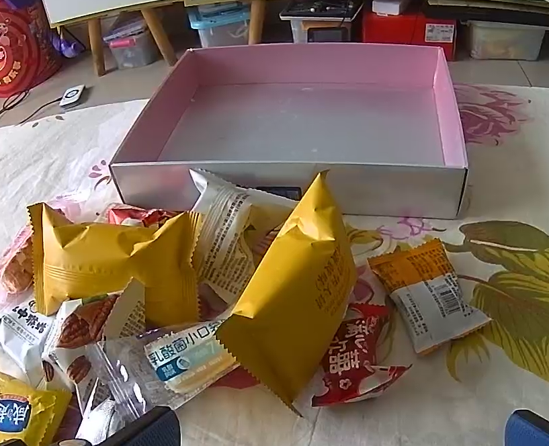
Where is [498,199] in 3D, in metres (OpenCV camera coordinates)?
(0.165, -0.021, 0.345)

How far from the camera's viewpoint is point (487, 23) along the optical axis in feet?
3.61

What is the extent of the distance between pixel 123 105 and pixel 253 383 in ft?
1.23

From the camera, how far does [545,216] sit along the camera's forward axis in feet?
1.08

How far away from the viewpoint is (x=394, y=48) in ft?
1.48

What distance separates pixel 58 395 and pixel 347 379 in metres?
0.17

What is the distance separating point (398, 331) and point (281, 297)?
97 mm

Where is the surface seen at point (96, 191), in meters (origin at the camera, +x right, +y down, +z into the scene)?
(-0.157, -0.031, 0.420)

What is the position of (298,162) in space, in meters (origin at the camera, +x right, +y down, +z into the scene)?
(0.015, -0.039, 0.325)

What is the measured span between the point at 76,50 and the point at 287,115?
1090 mm

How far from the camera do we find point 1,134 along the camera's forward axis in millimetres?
540

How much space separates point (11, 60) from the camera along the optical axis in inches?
52.10

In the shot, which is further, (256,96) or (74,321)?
(256,96)

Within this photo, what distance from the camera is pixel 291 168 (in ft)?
1.08

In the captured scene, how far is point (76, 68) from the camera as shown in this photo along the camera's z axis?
1.42 meters

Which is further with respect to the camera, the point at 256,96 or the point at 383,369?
the point at 256,96

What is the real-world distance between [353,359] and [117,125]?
0.37 m

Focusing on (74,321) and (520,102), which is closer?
(74,321)

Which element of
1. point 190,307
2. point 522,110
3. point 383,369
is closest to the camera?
point 383,369

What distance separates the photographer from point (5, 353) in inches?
11.80

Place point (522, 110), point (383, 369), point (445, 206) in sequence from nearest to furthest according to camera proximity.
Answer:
point (383, 369), point (445, 206), point (522, 110)

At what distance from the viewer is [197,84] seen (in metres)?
0.51

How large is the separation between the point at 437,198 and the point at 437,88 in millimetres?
170
